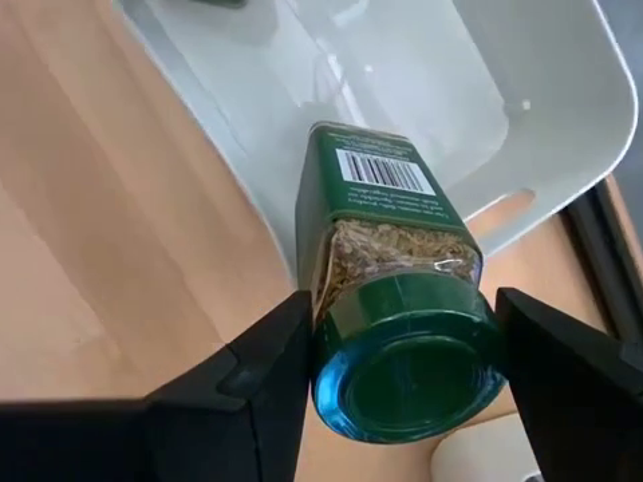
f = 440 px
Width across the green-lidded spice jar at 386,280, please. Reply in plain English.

The span of the green-lidded spice jar at 386,280 from edge to edge is 42 mm.

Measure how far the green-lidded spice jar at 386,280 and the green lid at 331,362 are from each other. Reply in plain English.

The estimated distance from the green lid at 331,362 to the green-lidded spice jar at 386,280 is 20 mm.

